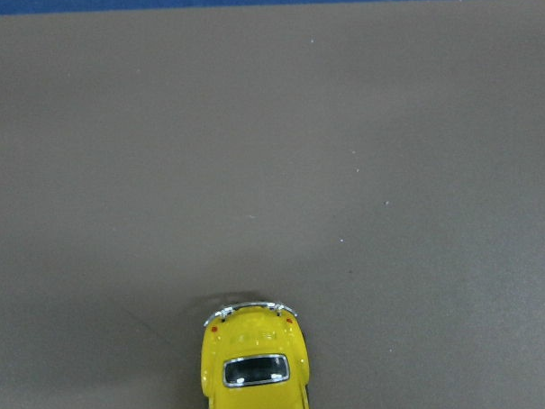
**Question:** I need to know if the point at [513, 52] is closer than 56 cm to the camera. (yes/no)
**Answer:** Yes.

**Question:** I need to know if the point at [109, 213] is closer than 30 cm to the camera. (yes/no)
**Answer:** Yes.

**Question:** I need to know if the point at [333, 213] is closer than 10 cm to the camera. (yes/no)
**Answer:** No.

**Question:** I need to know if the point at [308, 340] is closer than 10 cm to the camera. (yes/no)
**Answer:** No.

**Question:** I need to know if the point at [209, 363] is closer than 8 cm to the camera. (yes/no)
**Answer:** No.

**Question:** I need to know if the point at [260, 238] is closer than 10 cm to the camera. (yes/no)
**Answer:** No.

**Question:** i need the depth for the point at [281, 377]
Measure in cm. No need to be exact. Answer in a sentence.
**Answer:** The point at [281, 377] sits 17 cm from the camera.

